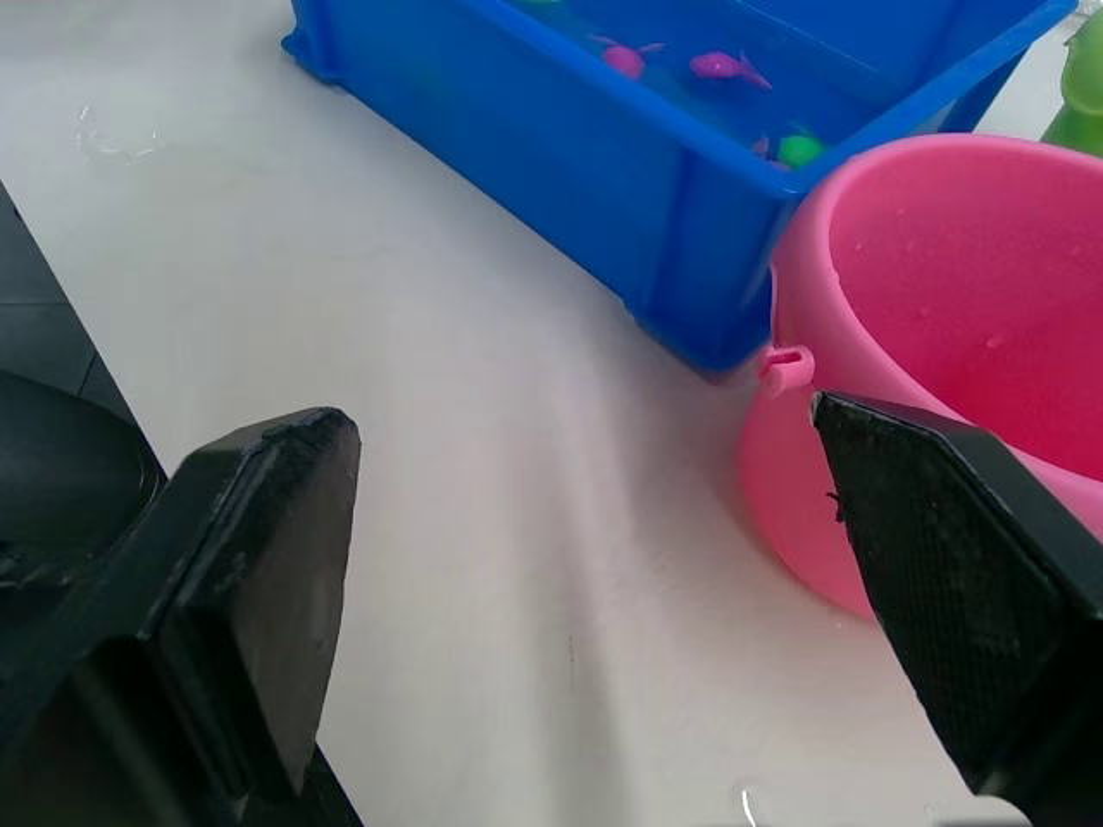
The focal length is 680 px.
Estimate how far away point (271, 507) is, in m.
0.064
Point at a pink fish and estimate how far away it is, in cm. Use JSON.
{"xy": [714, 64], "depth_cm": 32.7}
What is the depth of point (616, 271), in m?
0.251
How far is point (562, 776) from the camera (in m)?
0.158
